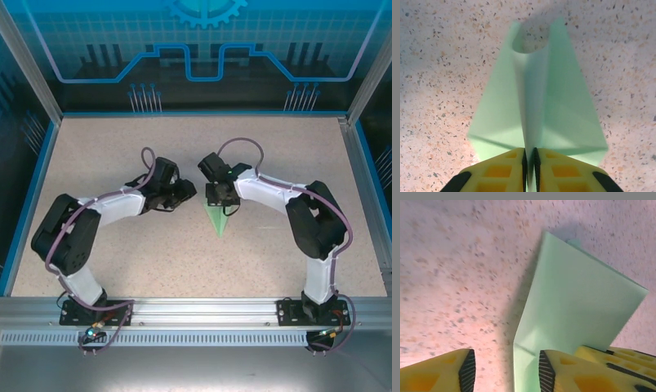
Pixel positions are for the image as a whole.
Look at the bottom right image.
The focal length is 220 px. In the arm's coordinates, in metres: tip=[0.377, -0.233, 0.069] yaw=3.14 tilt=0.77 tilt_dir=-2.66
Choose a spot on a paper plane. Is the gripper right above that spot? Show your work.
Paper plane: at (578, 295)
Where the gripper would land: (445, 323)
Gap right in the image ≈ 0.086 m
Gap up in the image ≈ 0.012 m
Image right, in the arm's axes = (cos(yaw), sin(yaw)) = (cos(3.14), sin(3.14)) = (-1.000, 0.002)
Image up, in the arm's axes = (-sin(yaw), cos(yaw)) = (-0.002, -1.000)
Move = gap right · image right + gap up · image up = 0.086 · (-1.000, 0.002) + 0.012 · (-0.002, -1.000) = (-0.086, -0.012) m
Goal = tip + move = (0.377, -0.233) + (-0.086, -0.012) = (0.291, -0.245) m
Distance to move = √((-0.086)² + (-0.012)²) = 0.087 m
Lined up (within 0.02 m)? 0.087 ≥ 0.02, so no
